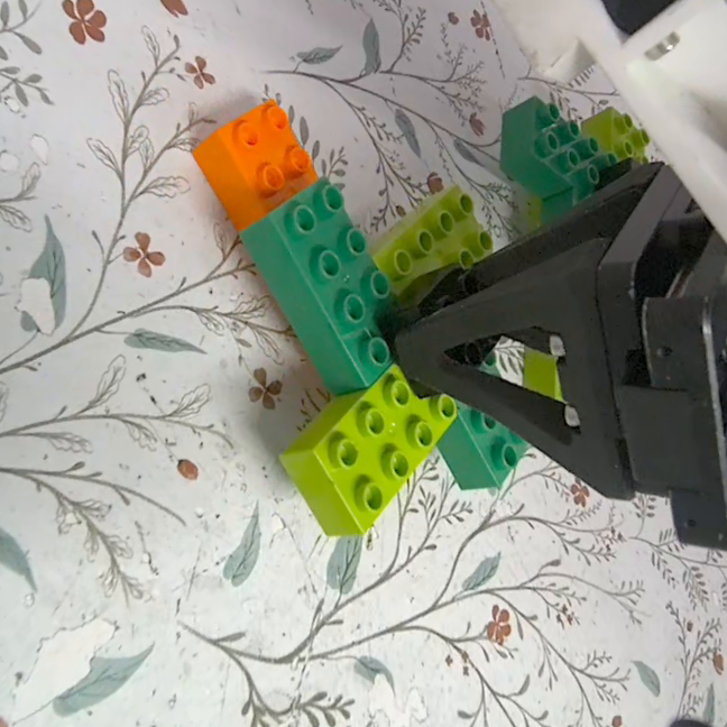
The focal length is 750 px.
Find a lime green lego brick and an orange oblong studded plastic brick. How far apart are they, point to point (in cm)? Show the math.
Lime green lego brick: pixel (371, 439), depth ≈ 23.6 cm
Orange oblong studded plastic brick: pixel (251, 158), depth ≈ 24.7 cm
Offset across the image ≈ 9.3 cm
Depth offset = 24.7 - 23.6 = 1.1 cm
Straight-line distance = √(offset across the image² + depth offset²) = √(9.3² + 1.1²) = 9.4 cm
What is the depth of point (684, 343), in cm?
16.3
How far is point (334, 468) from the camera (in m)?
0.226
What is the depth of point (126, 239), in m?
0.250
